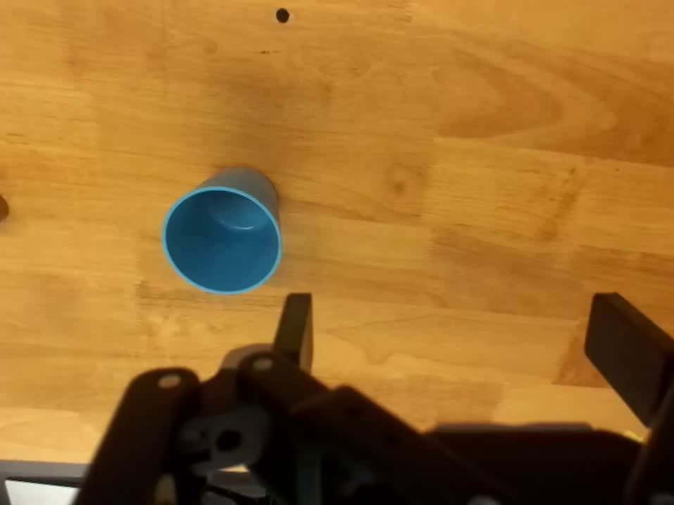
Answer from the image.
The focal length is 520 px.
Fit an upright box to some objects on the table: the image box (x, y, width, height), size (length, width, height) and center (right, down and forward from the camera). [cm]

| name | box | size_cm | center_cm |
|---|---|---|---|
| blue plastic cup | [163, 168, 119, 126] | [8.0, 7.5, 8.1] | [-7.7, -2.5, 37.9] |

